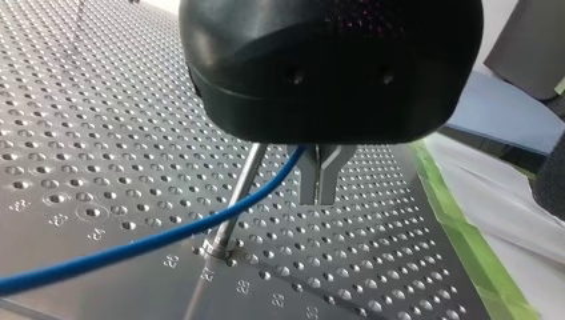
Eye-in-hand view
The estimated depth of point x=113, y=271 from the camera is 19.1 cm.
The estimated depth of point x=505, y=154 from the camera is 88.8 cm.
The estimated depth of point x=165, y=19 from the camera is 72.1 cm.
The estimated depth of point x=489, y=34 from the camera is 137.9 cm.
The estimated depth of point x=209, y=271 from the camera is 21.6 cm.
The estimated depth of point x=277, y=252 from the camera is 25.3 cm.
